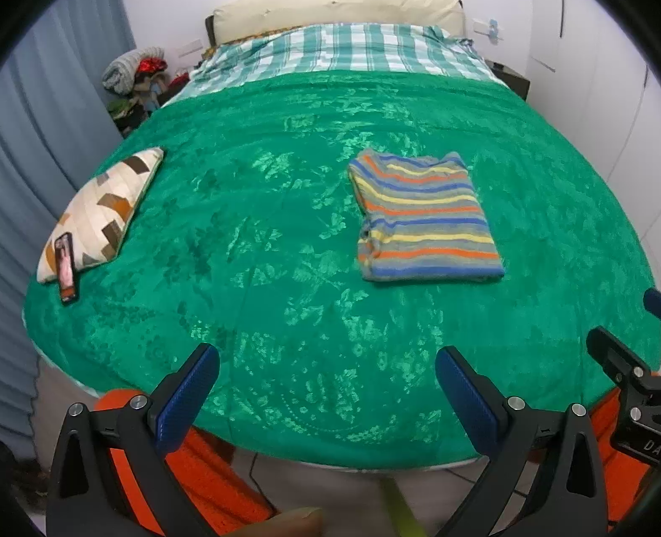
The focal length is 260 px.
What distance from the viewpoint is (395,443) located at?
0.217m

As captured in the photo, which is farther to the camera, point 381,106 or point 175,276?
point 381,106

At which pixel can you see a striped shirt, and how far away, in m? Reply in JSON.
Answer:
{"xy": [426, 219], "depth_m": 0.341}

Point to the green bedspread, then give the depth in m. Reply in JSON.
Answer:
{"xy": [266, 246], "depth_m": 0.358}

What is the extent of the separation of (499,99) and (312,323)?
39.44 inches

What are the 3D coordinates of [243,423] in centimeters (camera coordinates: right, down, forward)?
(-9.4, 17.0, 23.6)

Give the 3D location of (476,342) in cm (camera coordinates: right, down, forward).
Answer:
(17.1, 8.6, 26.0)

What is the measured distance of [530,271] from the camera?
29.9 cm

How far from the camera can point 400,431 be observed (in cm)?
22.3

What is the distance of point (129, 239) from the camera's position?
407mm

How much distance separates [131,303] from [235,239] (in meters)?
0.207

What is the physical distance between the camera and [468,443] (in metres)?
0.205

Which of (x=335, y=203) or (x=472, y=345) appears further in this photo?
(x=335, y=203)

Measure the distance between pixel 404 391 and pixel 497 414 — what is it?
0.200 metres

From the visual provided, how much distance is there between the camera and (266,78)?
90.9cm

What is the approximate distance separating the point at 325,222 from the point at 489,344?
0.274m

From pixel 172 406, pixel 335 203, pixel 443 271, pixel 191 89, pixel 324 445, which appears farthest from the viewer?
pixel 191 89

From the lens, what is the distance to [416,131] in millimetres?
501

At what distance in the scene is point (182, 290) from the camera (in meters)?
0.329

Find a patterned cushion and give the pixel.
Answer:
[102,208]

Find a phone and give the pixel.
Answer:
(66, 267)
